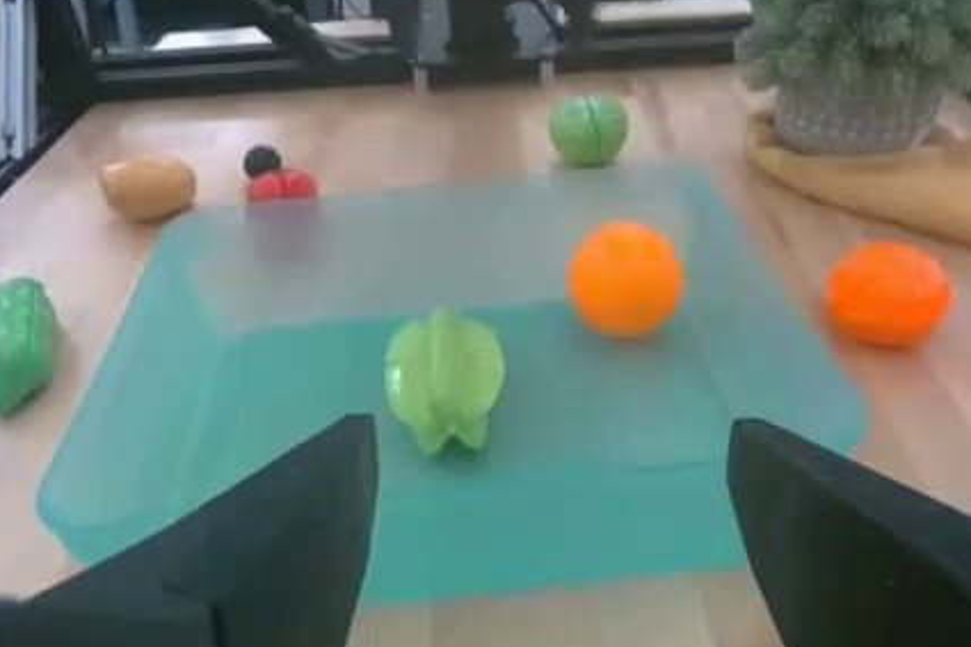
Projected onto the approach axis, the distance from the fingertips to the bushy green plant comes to 12.6 inches.
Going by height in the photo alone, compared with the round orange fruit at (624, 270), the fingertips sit lower.
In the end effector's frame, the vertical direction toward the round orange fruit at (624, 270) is down.
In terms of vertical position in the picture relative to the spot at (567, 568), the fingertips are further up.
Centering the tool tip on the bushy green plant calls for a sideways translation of 7.6 inches right.
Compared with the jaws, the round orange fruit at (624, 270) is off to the right.
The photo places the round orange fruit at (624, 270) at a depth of 13.1 inches.
